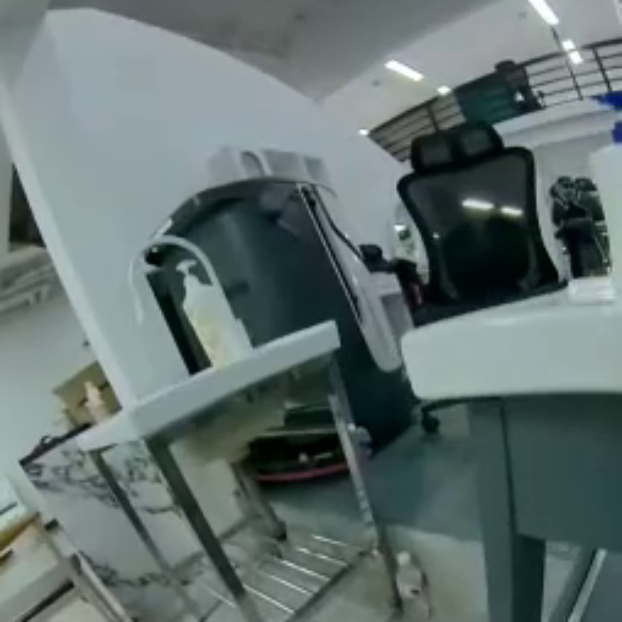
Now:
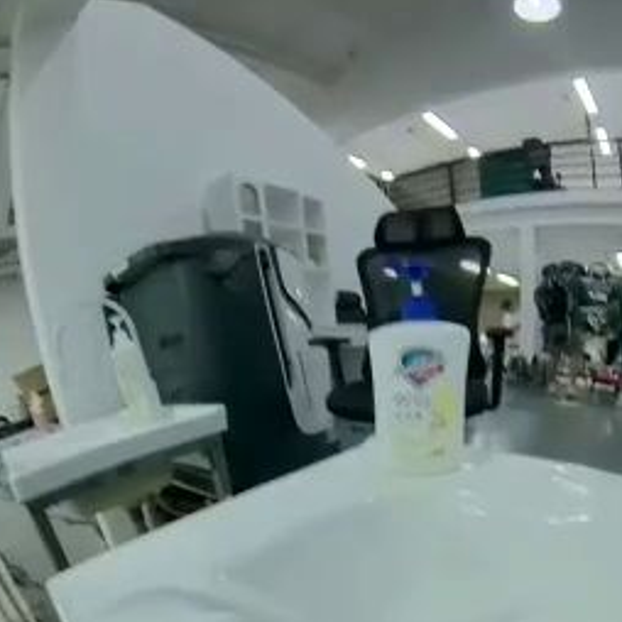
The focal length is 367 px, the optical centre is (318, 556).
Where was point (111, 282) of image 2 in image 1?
[151, 252]
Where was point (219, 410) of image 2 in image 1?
[330, 326]
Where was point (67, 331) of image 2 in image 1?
[116, 311]
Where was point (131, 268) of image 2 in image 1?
[176, 223]
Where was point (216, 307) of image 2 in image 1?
[274, 250]
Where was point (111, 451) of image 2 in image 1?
[226, 377]
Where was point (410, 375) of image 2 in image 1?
out of view
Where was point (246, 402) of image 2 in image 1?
hidden
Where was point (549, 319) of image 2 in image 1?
[572, 236]
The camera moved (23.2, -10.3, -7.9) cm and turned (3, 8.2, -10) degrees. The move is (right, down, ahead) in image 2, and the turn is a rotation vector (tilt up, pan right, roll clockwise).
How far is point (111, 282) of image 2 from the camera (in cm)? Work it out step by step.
Same point in image 1: (151, 252)
Lens distortion: too large to triangulate
Depth by eye ≈ 106.6 cm
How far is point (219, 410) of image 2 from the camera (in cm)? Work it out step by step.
Same point in image 1: (330, 326)
Lens distortion: too large to triangulate
Depth by eye ≈ 80.8 cm
